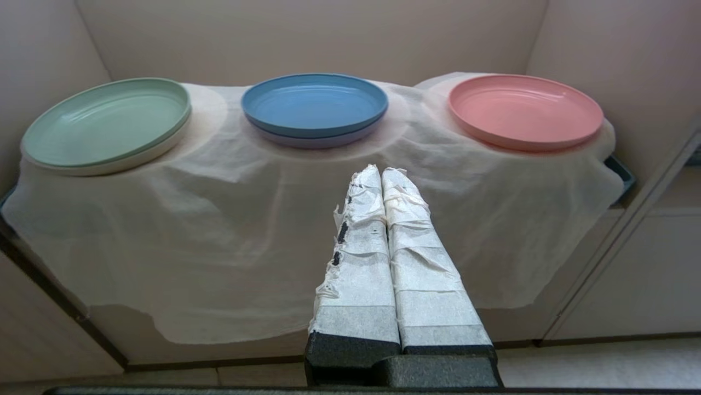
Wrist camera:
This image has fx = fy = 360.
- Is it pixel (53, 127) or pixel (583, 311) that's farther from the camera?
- pixel (583, 311)
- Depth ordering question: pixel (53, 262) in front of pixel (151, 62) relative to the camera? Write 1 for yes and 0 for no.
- 1
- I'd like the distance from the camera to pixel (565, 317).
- approximately 25.4 inches
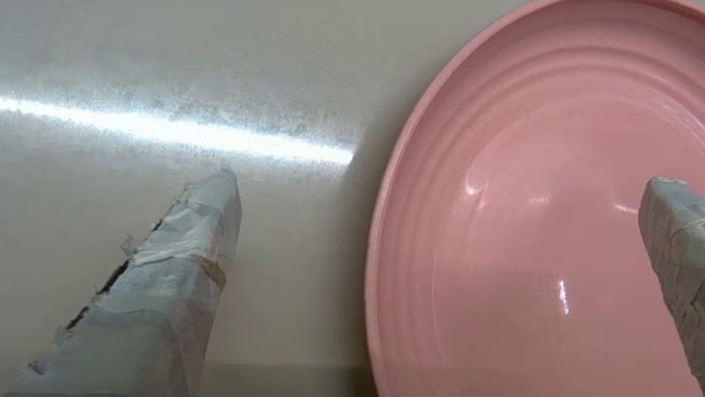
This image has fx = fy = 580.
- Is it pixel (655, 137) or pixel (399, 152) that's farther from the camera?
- pixel (655, 137)
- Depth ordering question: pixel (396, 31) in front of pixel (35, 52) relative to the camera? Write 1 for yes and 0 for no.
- 0
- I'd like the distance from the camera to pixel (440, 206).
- approximately 7.0 inches
